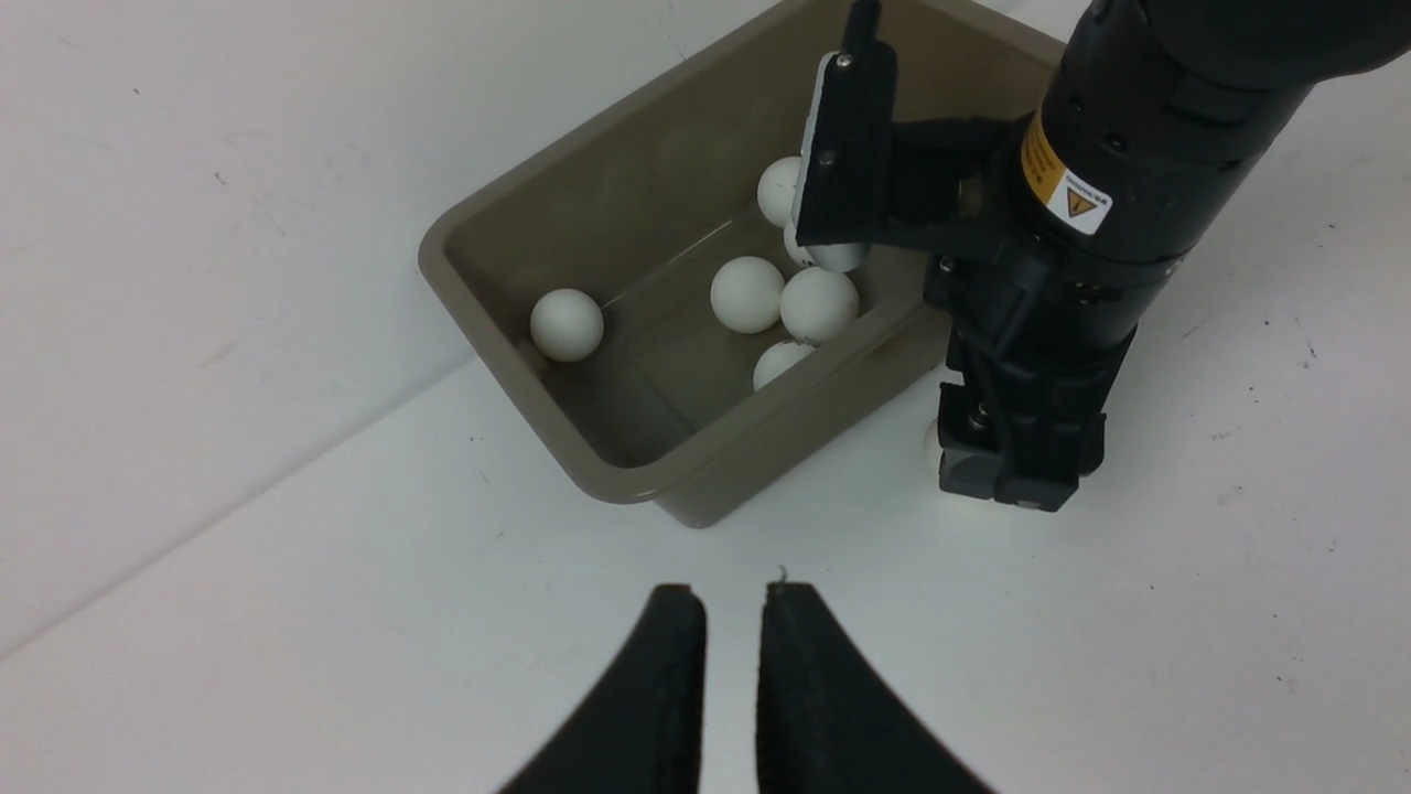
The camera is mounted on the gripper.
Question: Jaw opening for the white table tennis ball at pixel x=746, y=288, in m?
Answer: 0.036 m

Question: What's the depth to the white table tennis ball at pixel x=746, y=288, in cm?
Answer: 50.7 cm

